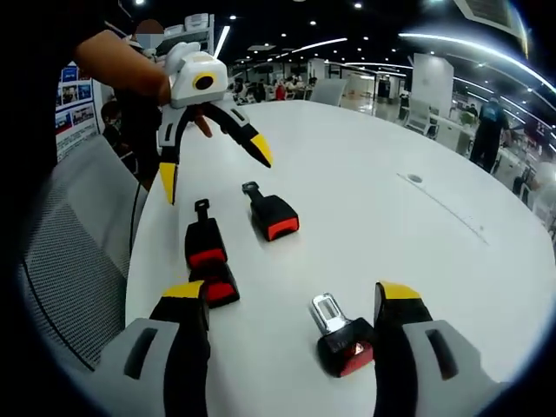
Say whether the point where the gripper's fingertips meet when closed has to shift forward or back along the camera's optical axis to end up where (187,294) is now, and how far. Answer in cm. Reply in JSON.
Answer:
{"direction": "back", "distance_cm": 5.1}

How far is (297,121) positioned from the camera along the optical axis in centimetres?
82.6

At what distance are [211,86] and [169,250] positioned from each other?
0.236 metres

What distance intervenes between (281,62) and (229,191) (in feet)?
23.374

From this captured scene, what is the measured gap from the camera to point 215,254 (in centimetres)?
20.3

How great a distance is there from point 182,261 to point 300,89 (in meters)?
5.181

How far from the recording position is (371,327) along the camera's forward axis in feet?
0.407

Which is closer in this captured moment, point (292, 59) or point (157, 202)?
point (157, 202)

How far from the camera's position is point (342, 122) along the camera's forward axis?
81.9 centimetres

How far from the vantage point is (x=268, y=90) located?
4.463 m

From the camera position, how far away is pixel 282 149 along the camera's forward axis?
52.0 centimetres

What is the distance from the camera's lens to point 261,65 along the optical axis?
5073 mm

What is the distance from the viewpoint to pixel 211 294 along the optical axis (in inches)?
6.28

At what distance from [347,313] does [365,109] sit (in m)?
5.525

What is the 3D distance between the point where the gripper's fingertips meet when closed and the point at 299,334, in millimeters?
70

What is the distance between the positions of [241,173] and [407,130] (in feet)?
3.245

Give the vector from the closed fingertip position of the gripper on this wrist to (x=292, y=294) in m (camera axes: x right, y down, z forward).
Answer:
(0.004, 0.037, 0.060)

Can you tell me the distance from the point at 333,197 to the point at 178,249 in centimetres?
27.6

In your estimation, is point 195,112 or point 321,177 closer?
point 195,112

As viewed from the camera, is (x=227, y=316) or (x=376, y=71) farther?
(x=376, y=71)

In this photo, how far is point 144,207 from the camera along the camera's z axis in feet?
1.053

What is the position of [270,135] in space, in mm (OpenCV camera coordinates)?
(-52, -255, 643)

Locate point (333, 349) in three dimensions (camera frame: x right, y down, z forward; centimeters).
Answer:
(4.0, 12.1, 11.3)

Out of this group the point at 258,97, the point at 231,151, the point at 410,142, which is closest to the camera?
the point at 231,151

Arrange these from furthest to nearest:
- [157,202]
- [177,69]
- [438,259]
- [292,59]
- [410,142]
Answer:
[292,59] > [410,142] > [157,202] > [438,259] > [177,69]

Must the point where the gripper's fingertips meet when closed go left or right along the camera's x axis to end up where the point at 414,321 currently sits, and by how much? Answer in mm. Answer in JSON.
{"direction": "right", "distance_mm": 51}

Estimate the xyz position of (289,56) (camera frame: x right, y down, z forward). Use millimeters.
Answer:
(182, -5395, 5077)
